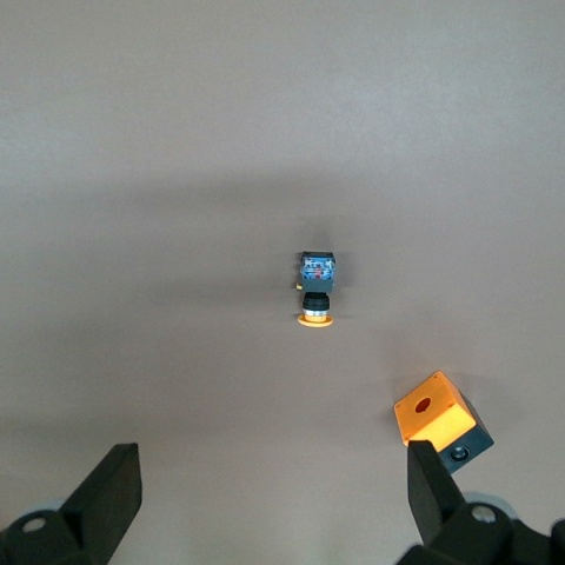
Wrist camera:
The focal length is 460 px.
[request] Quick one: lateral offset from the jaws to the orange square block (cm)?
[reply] 15.1 to the right
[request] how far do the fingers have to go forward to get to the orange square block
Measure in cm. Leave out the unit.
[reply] 30.6
